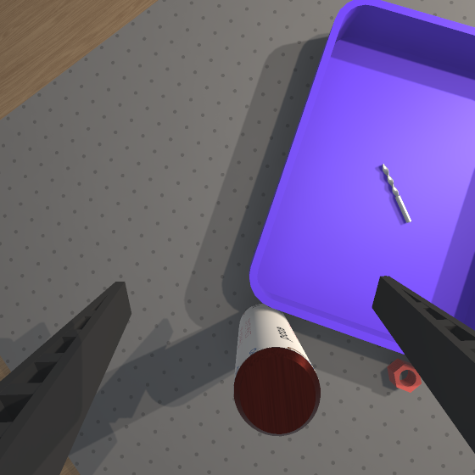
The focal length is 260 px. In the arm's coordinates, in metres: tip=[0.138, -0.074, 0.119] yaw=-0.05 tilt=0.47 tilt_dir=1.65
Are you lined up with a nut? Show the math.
Nut: at (408, 380)
Spot straight below the gripper: (249, 264)
Error right in the picture ≈ 0.165 m
Error up in the picture ≈ -0.125 m
Picture right, in the arm's axes = (cos(yaw), sin(yaw)) = (cos(-0.05), sin(-0.05)) = (0.999, -0.050)
Picture up, in the arm's axes = (-sin(yaw), cos(yaw)) = (0.050, 0.999)
Move = error right × picture right + error up × picture up = 0.165 × (0.999, -0.050) + (-0.125) × (0.050, 0.999) = (0.159, -0.133) m
Target = tip + move = (0.138, -0.074) + (0.159, -0.133) = (0.297, -0.207) m
Distance to move = √(0.159² + (-0.133)²) = 0.207 m
Lined up (within 0.02 m)? 0.207 ≥ 0.02, so no
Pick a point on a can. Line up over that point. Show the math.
Can: at (273, 374)
Spot straight below the gripper: (249, 264)
Error right in the picture ≈ 0.012 m
Error up in the picture ≈ -0.056 m
Picture right, in the arm's axes = (cos(yaw), sin(yaw)) = (cos(-0.05), sin(-0.05)) = (0.999, -0.050)
Picture up, in the arm's axes = (-sin(yaw), cos(yaw)) = (0.050, 0.999)
Move = error right × picture right + error up × picture up = 0.012 × (0.999, -0.050) + (-0.056) × (0.050, 0.999) = (0.009, -0.057) m
Target = tip + move = (0.138, -0.074) + (0.009, -0.057) = (0.147, -0.131) m
Distance to move = √(0.009² + (-0.057)²) = 0.058 m
Already lined up (within 0.02 m)? 0.058 ≥ 0.02, so no
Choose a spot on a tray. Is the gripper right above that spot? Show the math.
Tray: at (345, 192)
Spot straight below the gripper: (249, 264)
Error right in the picture ≈ 0.108 m
Error up in the picture ≈ 0.078 m
Picture right, in the arm's axes = (cos(yaw), sin(yaw)) = (cos(-0.05), sin(-0.05)) = (0.999, -0.050)
Picture up, in the arm's axes = (-sin(yaw), cos(yaw)) = (0.050, 0.999)
Move = error right × picture right + error up × picture up = 0.108 × (0.999, -0.050) + 0.078 × (0.050, 0.999) = (0.112, 0.073) m
Target = tip + move = (0.138, -0.074) + (0.112, 0.073) = (0.250, -0.001) m
Distance to move = √(0.112² + 0.073²) = 0.134 m
Lined up (within 0.02 m)? 0.134 ≥ 0.02, so no
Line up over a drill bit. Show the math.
Drill bit: at (397, 195)
Spot straight below the gripper: (249, 264)
Error right in the picture ≈ 0.161 m
Error up in the picture ≈ 0.072 m
Picture right, in the arm's axes = (cos(yaw), sin(yaw)) = (cos(-0.05), sin(-0.05)) = (0.999, -0.050)
Picture up, in the arm's axes = (-sin(yaw), cos(yaw)) = (0.050, 0.999)
Move = error right × picture right + error up × picture up = 0.161 × (0.999, -0.050) + 0.072 × (0.050, 0.999) = (0.164, 0.064) m
Target = tip + move = (0.138, -0.074) + (0.164, 0.064) = (0.302, -0.010) m
Distance to move = √(0.164² + 0.064²) = 0.176 m
Already lined up (within 0.02 m)? 0.176 ≥ 0.02, so no
